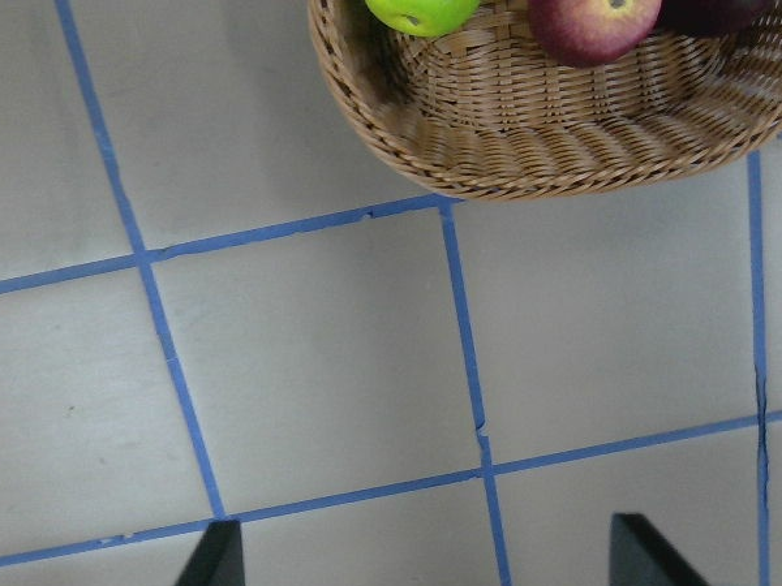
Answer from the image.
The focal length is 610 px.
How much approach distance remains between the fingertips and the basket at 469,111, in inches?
The basket at 469,111 is 11.4 in ahead.
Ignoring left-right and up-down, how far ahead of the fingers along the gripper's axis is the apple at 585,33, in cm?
About 22.4 cm, forward only.
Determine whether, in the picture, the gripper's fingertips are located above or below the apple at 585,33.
The gripper's fingertips appear below the apple at 585,33 in the picture.
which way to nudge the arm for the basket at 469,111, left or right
Hmm, right.
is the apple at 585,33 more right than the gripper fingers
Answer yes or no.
yes
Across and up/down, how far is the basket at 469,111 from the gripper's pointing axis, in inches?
It's 2.1 in right and 6.7 in up in the gripper's frame.
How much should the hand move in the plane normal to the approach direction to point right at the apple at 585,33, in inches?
The alignment correction needed for the apple at 585,33 in the gripper frame is 4.4 in right and 7.9 in up.
